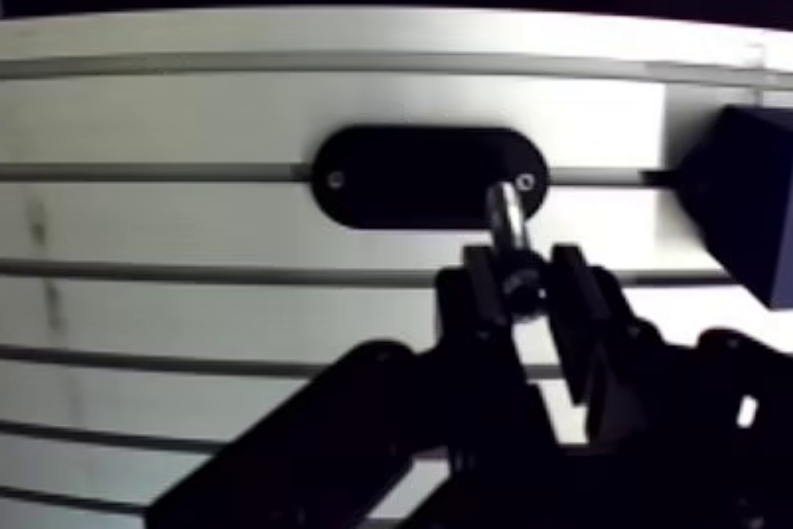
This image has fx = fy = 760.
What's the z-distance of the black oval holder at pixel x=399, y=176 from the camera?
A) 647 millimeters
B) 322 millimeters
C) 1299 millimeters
B)
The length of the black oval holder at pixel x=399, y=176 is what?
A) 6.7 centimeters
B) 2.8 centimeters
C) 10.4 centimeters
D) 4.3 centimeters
C)
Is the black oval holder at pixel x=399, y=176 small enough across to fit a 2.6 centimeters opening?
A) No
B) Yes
A)
